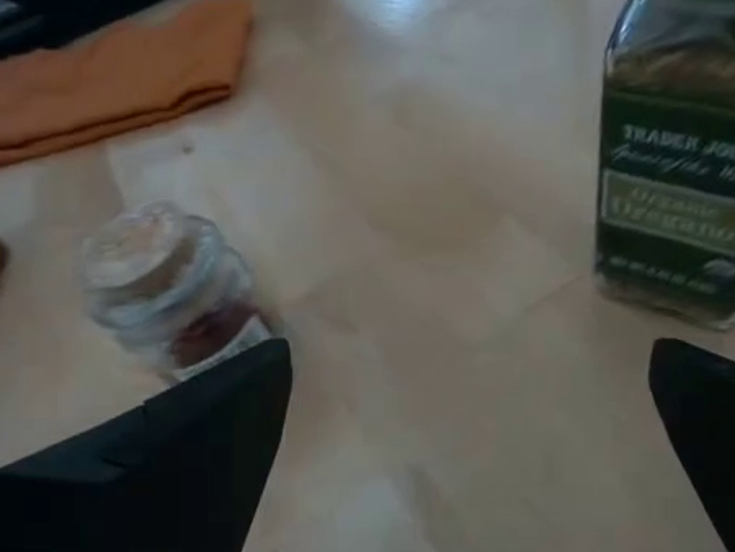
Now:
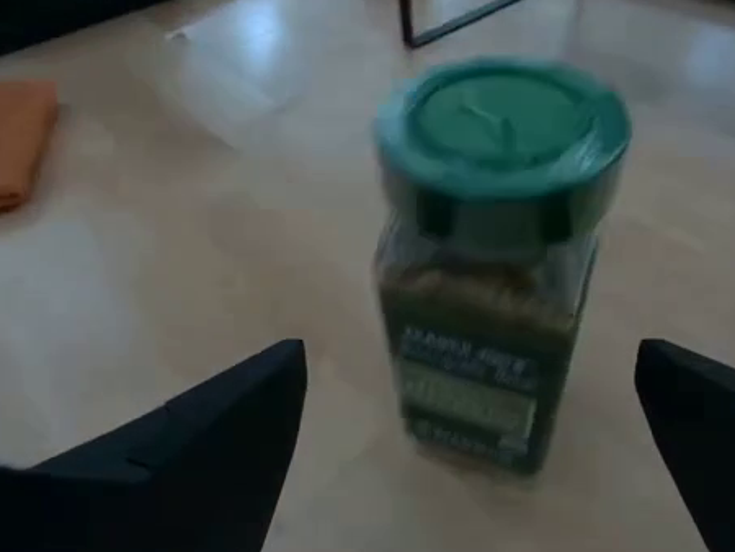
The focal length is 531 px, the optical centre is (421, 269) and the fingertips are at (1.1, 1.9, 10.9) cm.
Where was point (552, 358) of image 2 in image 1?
out of view
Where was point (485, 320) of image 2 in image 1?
[724, 99]
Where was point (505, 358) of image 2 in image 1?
out of view
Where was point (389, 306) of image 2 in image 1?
[612, 100]
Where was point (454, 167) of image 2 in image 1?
out of view
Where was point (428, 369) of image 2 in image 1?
[640, 182]
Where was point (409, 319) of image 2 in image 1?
[631, 118]
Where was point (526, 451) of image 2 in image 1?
[734, 276]
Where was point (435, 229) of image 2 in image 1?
out of view
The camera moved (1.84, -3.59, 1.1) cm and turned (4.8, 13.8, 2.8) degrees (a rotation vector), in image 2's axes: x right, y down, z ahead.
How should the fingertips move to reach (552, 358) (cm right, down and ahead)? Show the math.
In image 1: out of view, so can't triangulate
Depth by eye: about 10.5 cm
Right of the camera = (x - centre x) * depth / focal length = (552 - 421) * 10.5 / 531 = 2.6 cm
Down from the camera = (y - centre y) * depth / focal length = (358 - 269) * 10.5 / 531 = 1.8 cm
Offset = (right, down, depth) - fingertips = (2.6, 1.8, 10.5) - (1.1, 1.9, 10.9) = (1.5, -0.1, -0.4) cm
Would closing now pinch that exact spot? yes
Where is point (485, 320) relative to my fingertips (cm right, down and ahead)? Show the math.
In image 1: (724, 99)
Lens distortion: small
With the camera's turn undone = (724, 99) rotated by (-4.8, -13.8, -2.8) degrees = (561, 151)
Disparity in y = 151 - 320 = -169 px
Pixels from centre = 151 - 269 = -118 px
Depth = (focal length * move down - pixels from centre * move ahead) / disparity = (531 * (-3.59) - (-118) * 1.1) / (-169) = (-1906.29 - (-129.8)) / (-169) = -1776.49 / (-169) = 10.5 cm
Right of the camera = (x - centre x) * depth / focal length = (485 - 421) * 10.5 / 531 = 1.3 cm
Down from the camera = (y - centre y) * depth / focal length = (320 - 269) * 10.5 / 531 = 1.0 cm
Offset = (right, down, depth) - fingertips = (1.3, 1.0, 10.5) - (1.1, 1.9, 10.9) = (0.2, -0.9, -0.4) cm
Would closing now pinch that exact spot? yes
